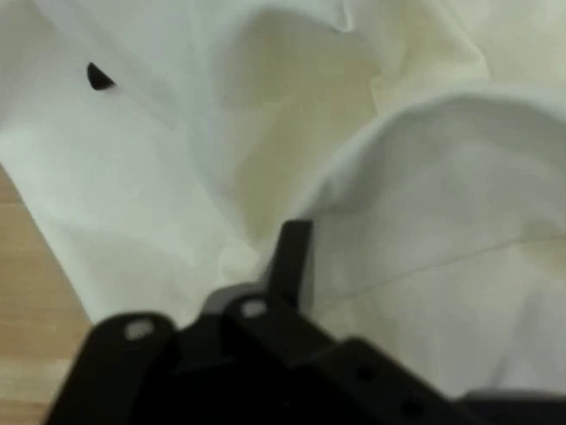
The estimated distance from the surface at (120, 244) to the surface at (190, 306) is 4.2 cm.
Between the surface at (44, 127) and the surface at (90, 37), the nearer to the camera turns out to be the surface at (90, 37).
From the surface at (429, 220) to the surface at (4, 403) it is 27.1 cm.
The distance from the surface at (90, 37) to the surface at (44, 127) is 7.4 cm.
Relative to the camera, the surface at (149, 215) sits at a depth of 28.6 cm.
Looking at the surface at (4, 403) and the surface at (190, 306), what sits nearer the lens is the surface at (190, 306).
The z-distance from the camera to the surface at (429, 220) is 19.0 cm.
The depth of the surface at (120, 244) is 29.6 cm.
